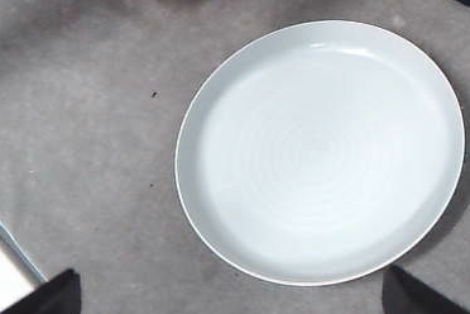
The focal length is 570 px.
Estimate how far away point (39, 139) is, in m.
0.47
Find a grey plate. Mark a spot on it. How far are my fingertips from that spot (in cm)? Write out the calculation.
Where the fingertips would meet: pixel (235, 286), depth ≈ 12.3 cm
Grey plate: pixel (320, 150), depth ≈ 37.7 cm
Forward = object depth − fingertip depth = 37.7 − 12.3 = 25.4 cm
Right of the fingertips ≈ 5.8 cm
Down from the fingertips ≈ -2.9 cm
Distance = √(forward² + right² + down²) = √(25.4² + 5.8² + (-2.9)²) = 26.2 cm
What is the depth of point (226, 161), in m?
0.40
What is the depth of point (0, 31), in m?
0.54
